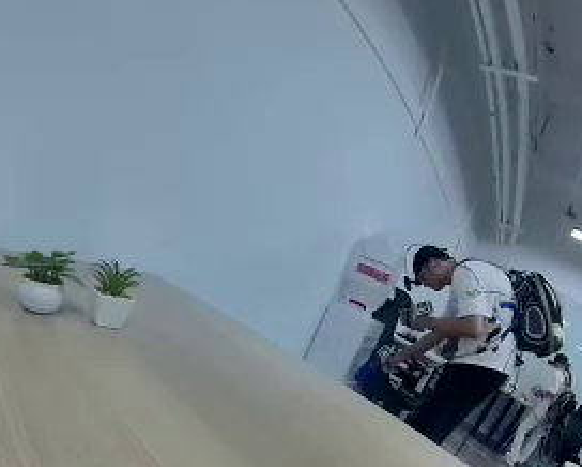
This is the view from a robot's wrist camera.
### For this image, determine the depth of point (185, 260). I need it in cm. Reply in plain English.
From the viewpoint of this photo, point (185, 260) is 105.3 centimetres away.

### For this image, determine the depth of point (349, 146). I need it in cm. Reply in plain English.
From the viewpoint of this photo, point (349, 146) is 171.8 centimetres away.

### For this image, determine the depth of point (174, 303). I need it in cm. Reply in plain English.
From the viewpoint of this photo, point (174, 303) is 65.2 centimetres away.

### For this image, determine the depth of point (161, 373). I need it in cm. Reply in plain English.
From the viewpoint of this photo, point (161, 373) is 30.2 centimetres away.

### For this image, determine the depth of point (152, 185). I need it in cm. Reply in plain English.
From the viewpoint of this photo, point (152, 185) is 92.2 centimetres away.

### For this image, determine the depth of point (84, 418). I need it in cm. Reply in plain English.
From the viewpoint of this photo, point (84, 418) is 17.2 centimetres away.

